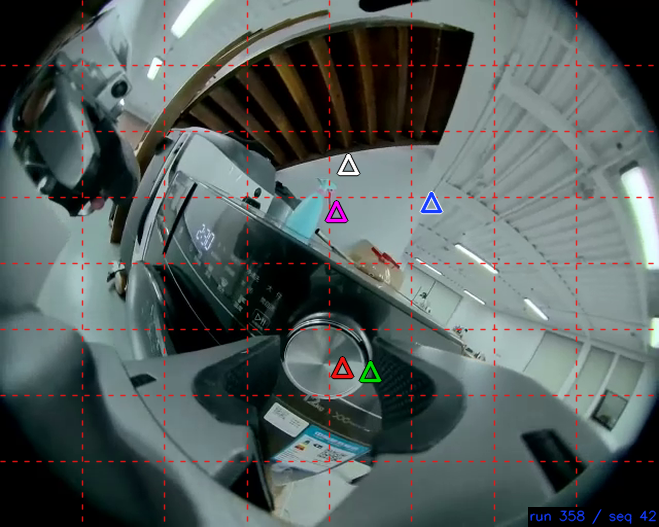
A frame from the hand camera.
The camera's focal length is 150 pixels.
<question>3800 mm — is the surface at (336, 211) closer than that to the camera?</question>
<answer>Yes</answer>
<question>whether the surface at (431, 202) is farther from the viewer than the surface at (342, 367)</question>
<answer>Yes</answer>
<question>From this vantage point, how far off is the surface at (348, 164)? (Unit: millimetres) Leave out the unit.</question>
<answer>1613</answer>
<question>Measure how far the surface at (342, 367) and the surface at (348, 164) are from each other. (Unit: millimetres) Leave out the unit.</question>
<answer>1951</answer>
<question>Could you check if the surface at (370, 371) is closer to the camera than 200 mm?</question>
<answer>Yes</answer>
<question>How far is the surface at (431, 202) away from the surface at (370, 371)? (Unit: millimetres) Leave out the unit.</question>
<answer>3524</answer>
